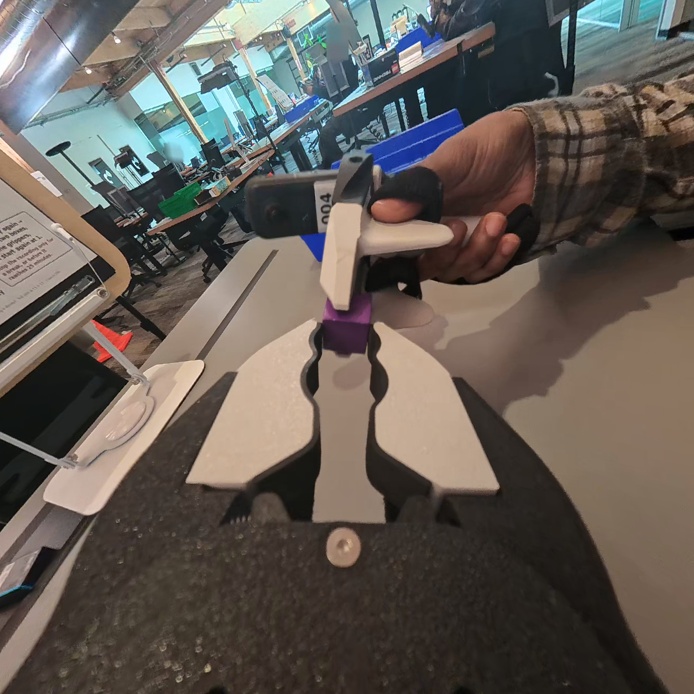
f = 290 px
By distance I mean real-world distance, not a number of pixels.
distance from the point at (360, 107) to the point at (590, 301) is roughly 175.5 cm
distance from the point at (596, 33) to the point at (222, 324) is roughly 587.9 cm
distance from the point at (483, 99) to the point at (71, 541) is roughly 229.7 cm
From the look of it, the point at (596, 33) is 357.3 cm from the camera.
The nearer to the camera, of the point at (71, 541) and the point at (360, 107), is the point at (71, 541).
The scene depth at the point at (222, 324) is 53.2 cm.
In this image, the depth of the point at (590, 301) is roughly 25.7 cm.
